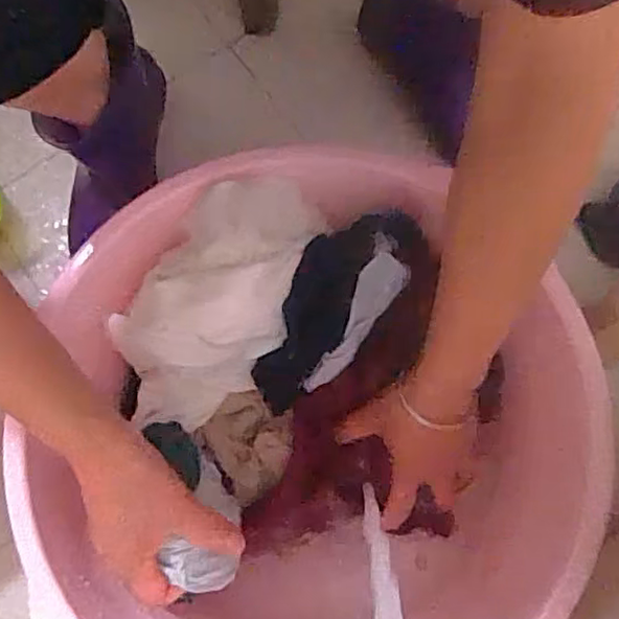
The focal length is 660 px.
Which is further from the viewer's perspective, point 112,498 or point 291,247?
point 291,247

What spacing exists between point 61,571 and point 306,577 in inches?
8.24

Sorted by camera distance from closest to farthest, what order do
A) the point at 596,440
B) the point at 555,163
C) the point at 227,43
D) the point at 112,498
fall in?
the point at 555,163 → the point at 112,498 → the point at 596,440 → the point at 227,43

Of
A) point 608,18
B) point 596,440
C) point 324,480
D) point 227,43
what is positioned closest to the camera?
point 608,18

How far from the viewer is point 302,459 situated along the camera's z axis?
521 millimetres

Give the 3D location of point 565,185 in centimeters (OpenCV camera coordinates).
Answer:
(13.0, -6.3, 33.4)

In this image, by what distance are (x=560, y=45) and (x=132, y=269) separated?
32.2cm

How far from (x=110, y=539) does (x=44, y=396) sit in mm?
94

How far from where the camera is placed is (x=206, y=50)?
2.238 feet

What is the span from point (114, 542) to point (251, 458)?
15.7 cm

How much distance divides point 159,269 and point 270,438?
6.51 inches

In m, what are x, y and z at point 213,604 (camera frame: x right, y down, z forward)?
(-0.079, 0.244, 0.542)

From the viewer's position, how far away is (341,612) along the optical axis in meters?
0.529

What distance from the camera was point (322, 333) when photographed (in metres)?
0.487

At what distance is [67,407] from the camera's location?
0.372m

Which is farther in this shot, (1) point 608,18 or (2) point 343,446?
(2) point 343,446

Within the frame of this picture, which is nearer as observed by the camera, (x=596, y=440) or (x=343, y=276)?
(x=596, y=440)

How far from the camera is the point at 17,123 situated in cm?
67.8

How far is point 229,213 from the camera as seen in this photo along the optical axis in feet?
1.512

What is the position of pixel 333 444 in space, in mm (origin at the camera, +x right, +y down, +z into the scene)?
(19, 107, 521)

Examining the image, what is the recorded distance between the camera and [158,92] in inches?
24.76

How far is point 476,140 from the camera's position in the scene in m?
0.357

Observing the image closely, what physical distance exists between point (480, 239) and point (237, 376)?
9.26 inches
